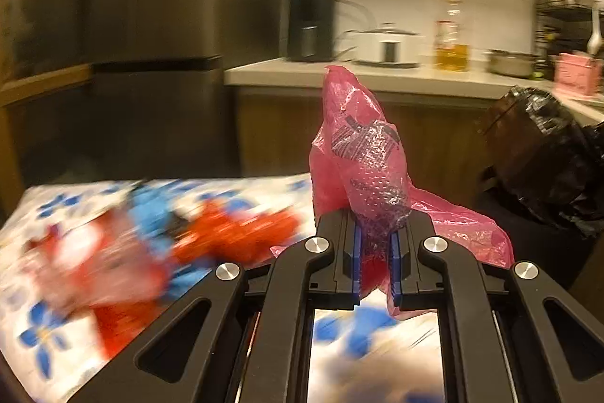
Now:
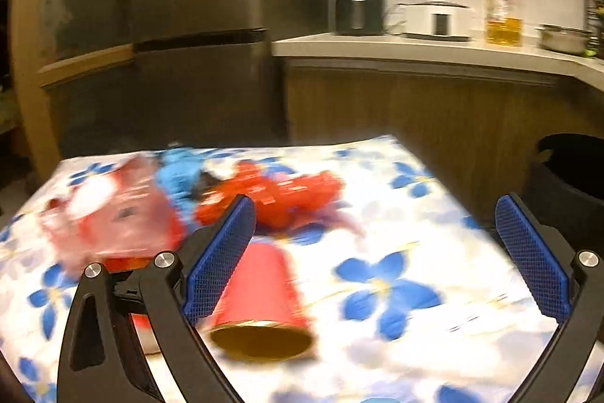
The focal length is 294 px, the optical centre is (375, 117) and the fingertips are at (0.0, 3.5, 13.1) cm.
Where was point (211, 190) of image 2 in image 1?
[183, 231]
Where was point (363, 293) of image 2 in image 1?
[328, 319]
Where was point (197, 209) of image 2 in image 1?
[174, 250]
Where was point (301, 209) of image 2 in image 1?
[264, 245]
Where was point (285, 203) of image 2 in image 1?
[250, 240]
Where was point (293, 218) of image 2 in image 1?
[257, 253]
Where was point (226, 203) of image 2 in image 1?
[198, 243]
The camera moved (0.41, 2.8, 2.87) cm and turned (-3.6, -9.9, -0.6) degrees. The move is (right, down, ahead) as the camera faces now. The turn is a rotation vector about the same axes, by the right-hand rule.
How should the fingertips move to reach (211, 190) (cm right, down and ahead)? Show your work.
Same point in image 1: (183, 231)
Lens distortion: too large to triangulate
Estimated depth: about 24.4 cm
Right of the camera: about -15.7 cm
Down from the camera: about 7.0 cm
Offset = (right, down, depth) - fingertips = (-15.7, 7.0, 24.4) - (0.0, 3.5, 13.1) = (-15.7, 3.5, 11.3) cm
Between the fingers? no
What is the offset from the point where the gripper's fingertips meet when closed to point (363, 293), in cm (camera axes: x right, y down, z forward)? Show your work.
Same point in image 1: (328, 319)
Lens distortion: too large to triangulate
Estimated depth: about 22.4 cm
Right of the camera: about -1.1 cm
Down from the camera: about 15.5 cm
Offset = (right, down, depth) - fingertips = (-1.1, 15.5, 22.4) - (0.0, 3.5, 13.1) = (-1.1, 12.0, 9.3) cm
Between the fingers? no
